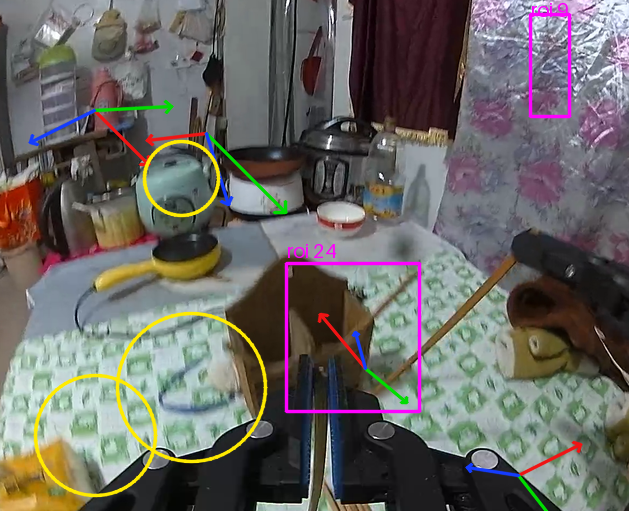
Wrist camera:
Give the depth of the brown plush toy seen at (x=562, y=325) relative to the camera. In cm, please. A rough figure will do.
37

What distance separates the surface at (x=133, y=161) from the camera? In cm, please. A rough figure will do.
203

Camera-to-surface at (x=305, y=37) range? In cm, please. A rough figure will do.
202

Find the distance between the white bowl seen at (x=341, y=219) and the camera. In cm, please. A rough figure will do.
80

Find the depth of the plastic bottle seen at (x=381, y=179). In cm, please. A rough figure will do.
85

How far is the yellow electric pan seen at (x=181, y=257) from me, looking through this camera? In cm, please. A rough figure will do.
64

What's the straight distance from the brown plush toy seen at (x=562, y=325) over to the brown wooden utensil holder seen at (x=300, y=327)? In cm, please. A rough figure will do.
37

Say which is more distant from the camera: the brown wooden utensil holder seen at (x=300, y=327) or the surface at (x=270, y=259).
surface at (x=270, y=259)

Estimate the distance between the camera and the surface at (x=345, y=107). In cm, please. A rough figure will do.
122

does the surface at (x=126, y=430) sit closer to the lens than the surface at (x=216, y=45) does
Yes

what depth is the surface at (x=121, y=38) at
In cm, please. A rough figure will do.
157

